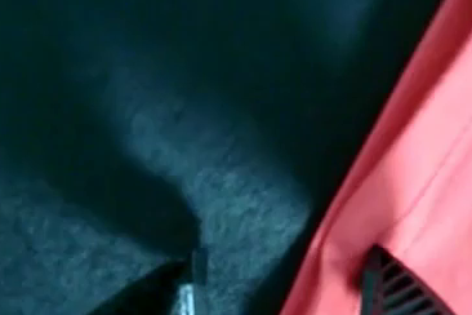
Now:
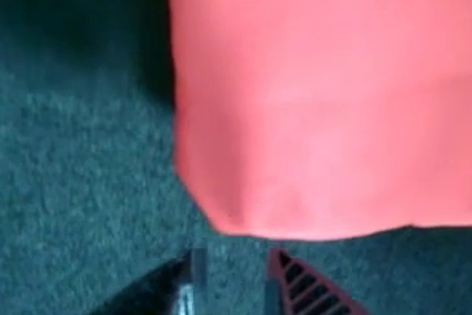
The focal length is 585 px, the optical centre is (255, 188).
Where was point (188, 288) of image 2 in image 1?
on the gripper
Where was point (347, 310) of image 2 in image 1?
on the gripper
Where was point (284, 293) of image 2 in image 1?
on the gripper
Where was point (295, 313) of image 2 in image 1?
on the gripper
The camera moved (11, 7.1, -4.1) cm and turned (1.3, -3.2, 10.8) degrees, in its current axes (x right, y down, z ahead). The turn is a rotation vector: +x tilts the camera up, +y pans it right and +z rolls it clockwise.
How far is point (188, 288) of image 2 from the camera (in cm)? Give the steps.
Match in image 1: it moves with the camera, so can't triangulate
Depth by eye ≈ 12.0 cm
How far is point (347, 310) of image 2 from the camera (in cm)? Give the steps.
Match in image 1: it moves with the camera, so can't triangulate
Depth by eye ≈ 10.8 cm
